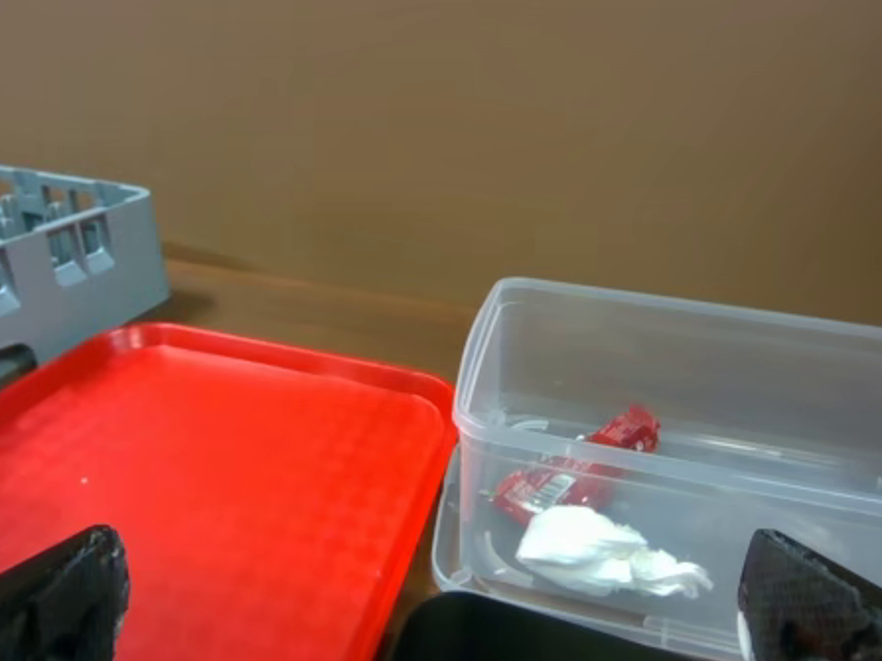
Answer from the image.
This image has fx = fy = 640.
| the white tissue at pixel (x=583, y=551) max extent | 71 mm |
| the white tissue at pixel (x=583, y=551) z distance from camera | 294 mm |
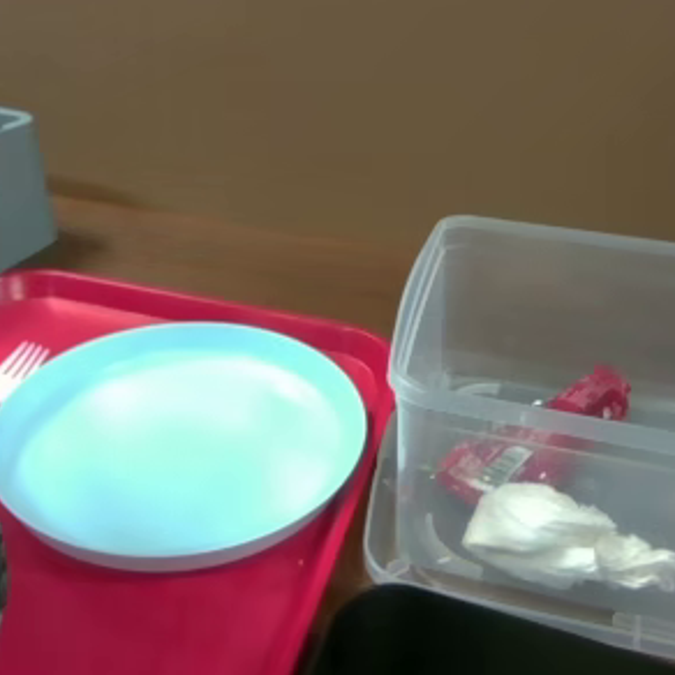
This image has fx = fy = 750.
| the white tissue at pixel (x=544, y=537) z distance from camera | 295 mm |
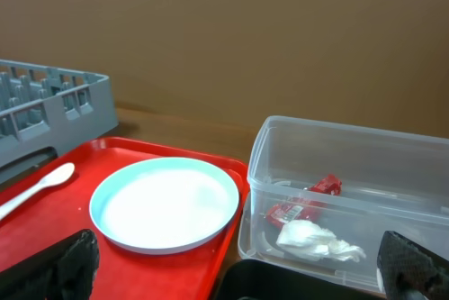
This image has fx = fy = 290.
| the white tissue z distance from camera | 295 mm |
